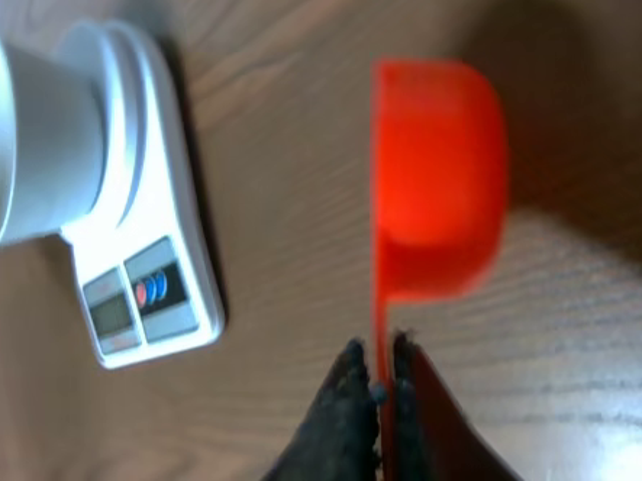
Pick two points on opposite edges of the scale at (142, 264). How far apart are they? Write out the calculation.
Physical size ≈ 20.2 cm
Edge pixels: (87, 21), (160, 355)
Apparent size = √((160 - 87)² + (355 - 21)²) = 342 px
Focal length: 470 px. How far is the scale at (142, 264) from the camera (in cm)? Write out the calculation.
Distance from the camera = focal length · physical size / apparent size = 470 · 20.2 / 342 = 27.8 cm
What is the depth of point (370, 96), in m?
0.19
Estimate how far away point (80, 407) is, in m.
0.40
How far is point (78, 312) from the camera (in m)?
0.40
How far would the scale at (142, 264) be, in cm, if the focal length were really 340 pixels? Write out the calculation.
Distance from the camera = focal length · physical size / apparent size = 340 · 20.2 / 342 = 20.1 cm
